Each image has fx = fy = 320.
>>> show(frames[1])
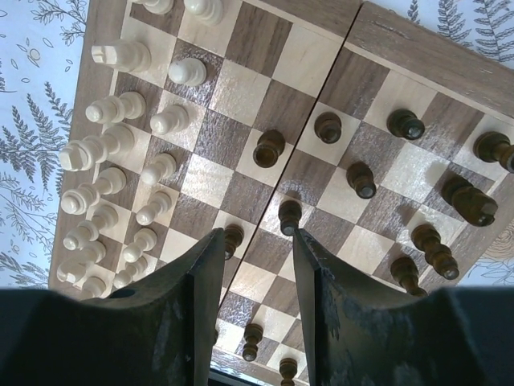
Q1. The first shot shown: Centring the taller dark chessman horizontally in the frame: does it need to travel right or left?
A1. Left.

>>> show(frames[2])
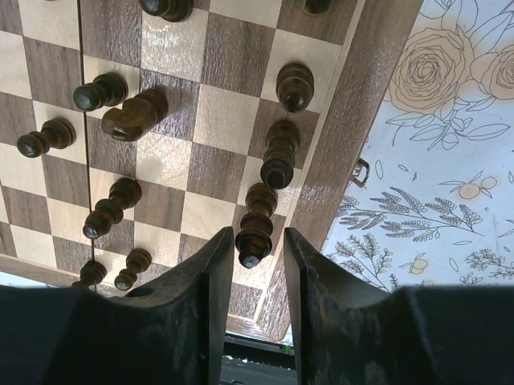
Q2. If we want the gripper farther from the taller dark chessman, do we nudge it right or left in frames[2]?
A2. Right.

